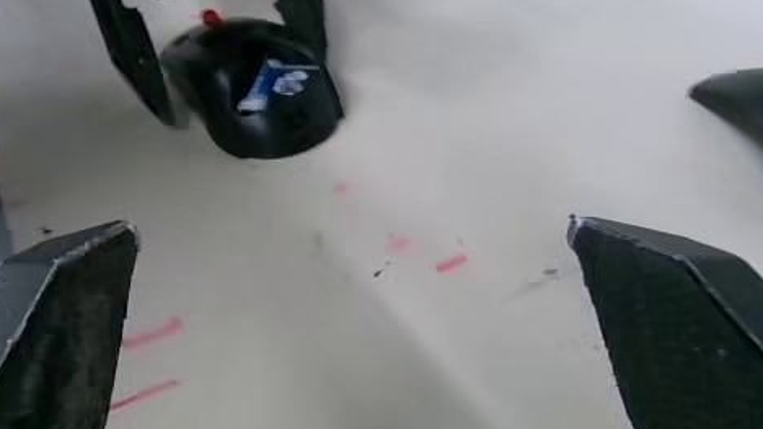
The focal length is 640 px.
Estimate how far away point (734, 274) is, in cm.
7.1
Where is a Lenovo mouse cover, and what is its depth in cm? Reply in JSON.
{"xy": [263, 93], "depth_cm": 26.1}
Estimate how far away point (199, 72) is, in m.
0.275
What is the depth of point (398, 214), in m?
0.233
